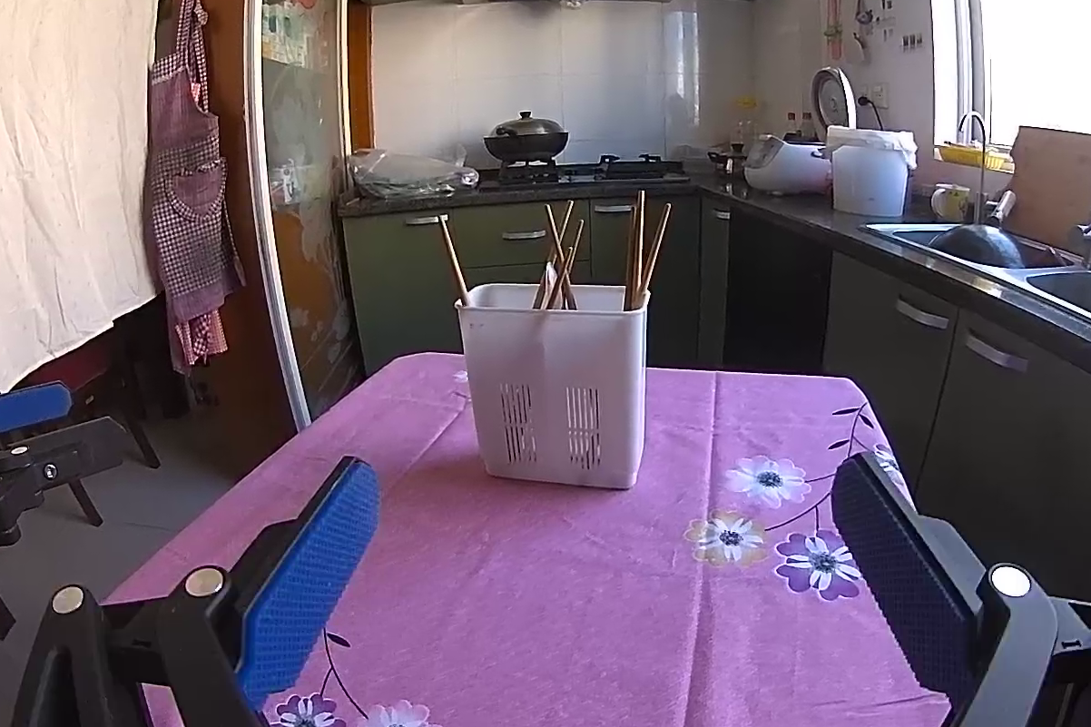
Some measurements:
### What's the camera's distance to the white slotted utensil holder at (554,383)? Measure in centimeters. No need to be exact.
42 centimeters

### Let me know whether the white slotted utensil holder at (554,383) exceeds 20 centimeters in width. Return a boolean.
False

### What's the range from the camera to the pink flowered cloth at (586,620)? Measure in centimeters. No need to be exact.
31 centimeters

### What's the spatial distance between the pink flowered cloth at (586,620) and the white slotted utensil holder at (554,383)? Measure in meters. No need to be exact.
0.18 meters

